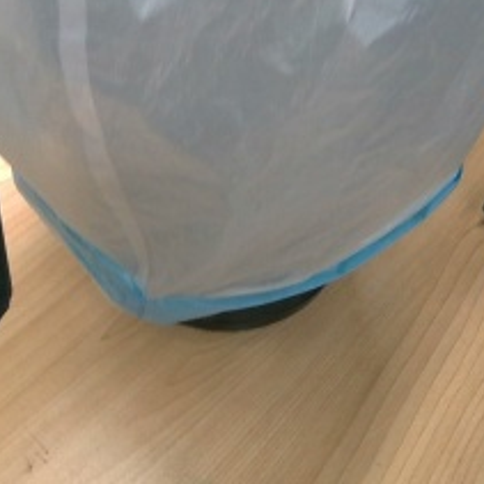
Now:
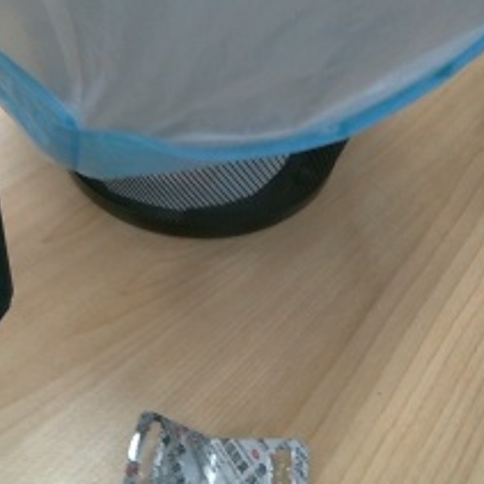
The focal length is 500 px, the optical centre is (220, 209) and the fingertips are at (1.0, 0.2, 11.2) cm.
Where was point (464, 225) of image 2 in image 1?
[450, 307]
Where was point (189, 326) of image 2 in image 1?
[223, 411]
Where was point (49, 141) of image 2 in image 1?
[121, 300]
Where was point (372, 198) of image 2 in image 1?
[371, 285]
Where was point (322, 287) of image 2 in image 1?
[331, 371]
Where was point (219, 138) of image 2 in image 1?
[248, 291]
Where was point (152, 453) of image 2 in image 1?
out of view
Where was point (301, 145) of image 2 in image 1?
[309, 286]
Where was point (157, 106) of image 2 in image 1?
[204, 282]
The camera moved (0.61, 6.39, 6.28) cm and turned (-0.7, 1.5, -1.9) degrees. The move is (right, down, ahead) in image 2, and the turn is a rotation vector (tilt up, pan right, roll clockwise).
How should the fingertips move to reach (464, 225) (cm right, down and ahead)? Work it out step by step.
In image 1: (450, 307)
Lens distortion: small
Without the rotation = (450, 307) rotated by (0.7, -1.5, 1.9) degrees = (431, 307)
Parallax in y = 307 − 225 = 82 px
Pixels from centre = 307 − 209 = 98 px
Depth = (focal length × move down − pixels from centre × move ahead) ÷ parallax = (500 × 6.39 − 98 × 6.28) ÷ 82 = (3195 − 615.44) ÷ 82 = 2579.56 ÷ 82 = 31.5 cm
Right of the camera ≈ 15.5 cm
Down from the camera ≈ 1.1 cm
From the fingertips = (right, down, depth) − fingertips = (15.5, 1.1, 31.5) − (1.0, 0.2, 11.2) = (14.5, 0.9, 20.3) cm
Is that point where the fingertips would close? no
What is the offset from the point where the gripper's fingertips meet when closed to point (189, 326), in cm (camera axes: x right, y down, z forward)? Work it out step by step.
In image 1: (223, 411)
Lens distortion: small
Without the rotation = (223, 411) rotated by (0.7, -1.5, 1.9) degrees = (203, 404)
Parallax in y = 404 − 326 = 78 px
Pixels from centre = 404 − 209 = 195 px
Depth = (focal length × move down − pixels from centre × move ahead) ÷ parallax = (500 × 6.39 − 195 × 6.28) ÷ 78 = (3195 − 1224.6) ÷ 78 = 1970.4 ÷ 78 = 25.3 cm
Right of the camera = (x − centre x) × depth ÷ focal length = (189 − 220) × 25.3 ÷ 500 = -1.6 cm
Down from the camera = (y − centre y) × depth ÷ focal length = (326 − 209) × 25.3 ÷ 500 = 5.9 cm
From the fingertips = (right, down, depth) − fingertips = (-1.6, 5.9, 25.3) − (1.0, 0.2, 11.2) = (-2.6, 5.7, 14.1) cm
Is that point where the fingertips would close? no
